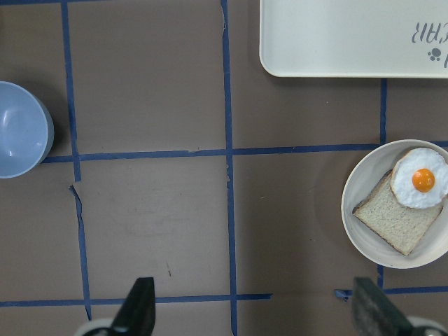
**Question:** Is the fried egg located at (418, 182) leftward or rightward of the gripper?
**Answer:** Right, that's it.

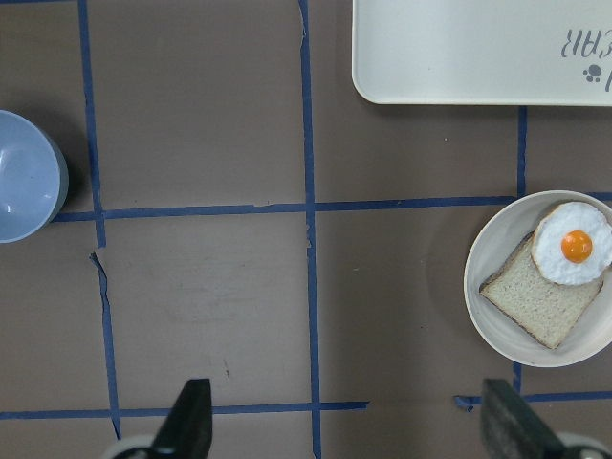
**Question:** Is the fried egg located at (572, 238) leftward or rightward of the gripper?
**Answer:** Right, that's it.

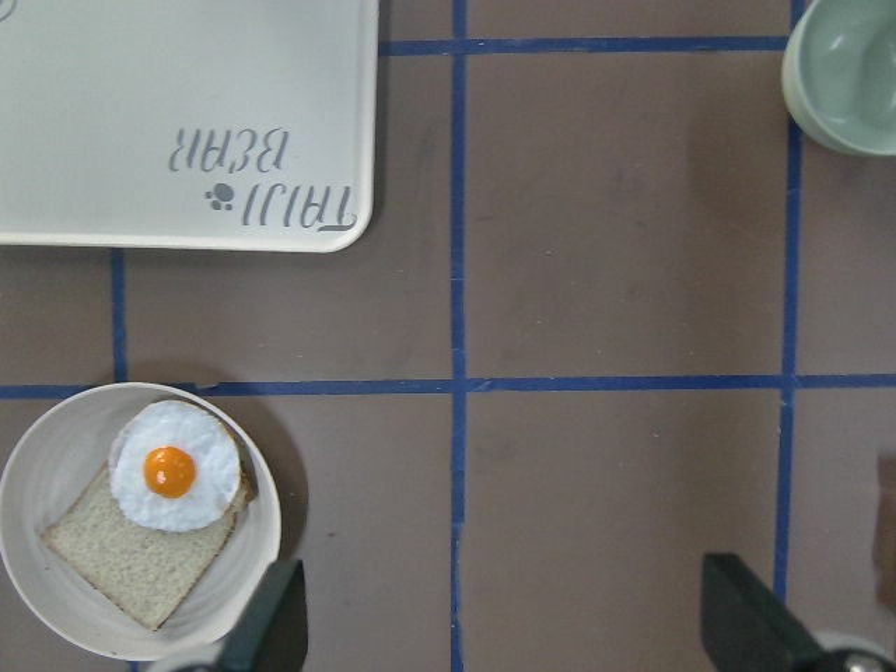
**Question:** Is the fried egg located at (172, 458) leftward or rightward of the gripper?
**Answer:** Left, that's it.

